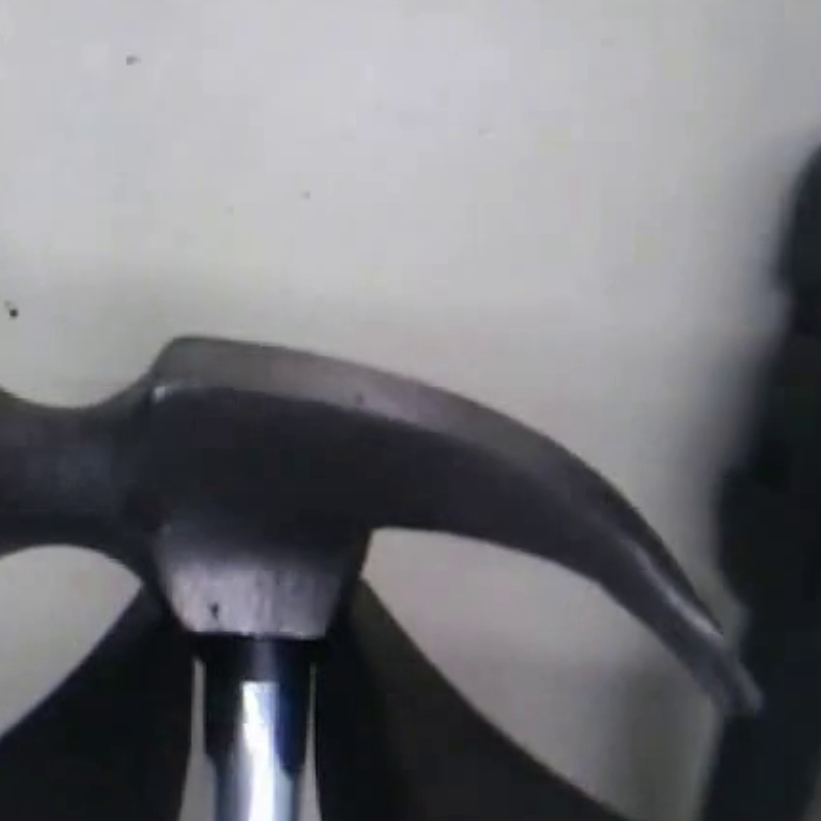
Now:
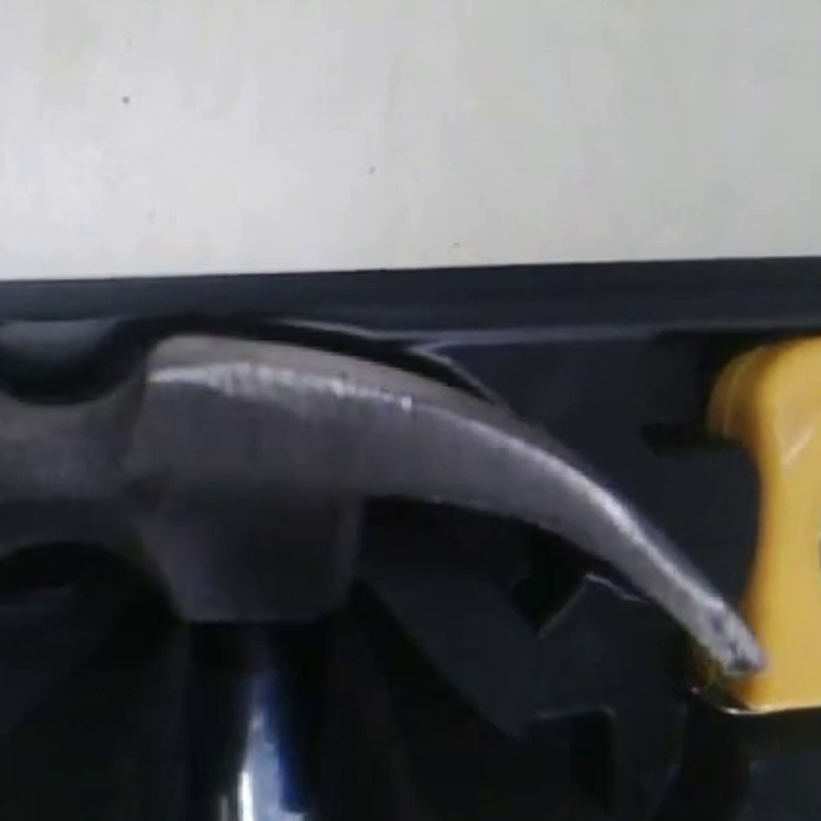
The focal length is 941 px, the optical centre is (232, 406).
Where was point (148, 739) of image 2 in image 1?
on the gripper
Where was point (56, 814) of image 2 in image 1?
on the gripper
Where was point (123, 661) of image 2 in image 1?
on the gripper
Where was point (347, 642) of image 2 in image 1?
on the gripper
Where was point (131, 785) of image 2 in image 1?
on the gripper
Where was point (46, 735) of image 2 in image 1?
on the gripper
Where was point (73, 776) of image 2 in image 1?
on the gripper
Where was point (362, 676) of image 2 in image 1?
on the gripper
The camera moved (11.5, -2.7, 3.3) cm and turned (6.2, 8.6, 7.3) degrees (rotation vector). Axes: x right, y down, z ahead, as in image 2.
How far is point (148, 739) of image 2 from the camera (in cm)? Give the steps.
Same point in image 1: it moves with the camera, so can't triangulate
Depth by eye: about 8.0 cm
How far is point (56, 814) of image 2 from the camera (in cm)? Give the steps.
Same point in image 1: it moves with the camera, so can't triangulate
Depth by eye: about 6.5 cm
